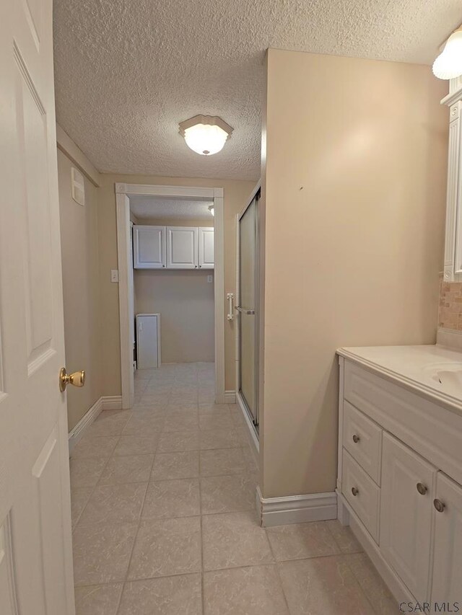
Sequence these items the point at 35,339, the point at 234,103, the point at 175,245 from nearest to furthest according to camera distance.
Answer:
the point at 35,339 → the point at 234,103 → the point at 175,245

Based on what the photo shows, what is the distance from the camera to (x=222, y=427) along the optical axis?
90.8 inches

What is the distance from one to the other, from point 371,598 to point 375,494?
359 mm

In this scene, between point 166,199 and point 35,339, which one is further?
point 166,199

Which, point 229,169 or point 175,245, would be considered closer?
point 229,169

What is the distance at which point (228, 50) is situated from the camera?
122 cm

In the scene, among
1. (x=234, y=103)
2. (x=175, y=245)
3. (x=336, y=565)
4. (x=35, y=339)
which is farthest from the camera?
(x=175, y=245)

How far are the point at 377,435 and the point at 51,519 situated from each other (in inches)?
42.6

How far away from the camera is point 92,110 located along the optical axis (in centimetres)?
164

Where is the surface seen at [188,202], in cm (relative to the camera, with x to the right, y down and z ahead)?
(-50, -124, 324)

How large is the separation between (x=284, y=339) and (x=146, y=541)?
1129mm

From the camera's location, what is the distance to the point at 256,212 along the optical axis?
194 centimetres

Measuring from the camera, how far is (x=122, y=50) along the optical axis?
1221mm

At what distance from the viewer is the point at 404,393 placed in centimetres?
92

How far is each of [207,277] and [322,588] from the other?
3646 mm

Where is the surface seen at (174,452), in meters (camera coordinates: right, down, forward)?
(-0.40, 1.04, 1.96)

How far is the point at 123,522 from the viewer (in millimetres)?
1372

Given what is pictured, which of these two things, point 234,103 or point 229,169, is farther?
point 229,169

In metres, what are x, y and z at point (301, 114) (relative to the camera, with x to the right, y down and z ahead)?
(0.32, -0.88, 1.25)

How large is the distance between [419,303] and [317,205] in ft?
2.34

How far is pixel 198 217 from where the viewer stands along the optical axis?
13.1 ft

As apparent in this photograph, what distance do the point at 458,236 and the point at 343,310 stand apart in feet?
1.85

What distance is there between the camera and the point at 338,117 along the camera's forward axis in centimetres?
127
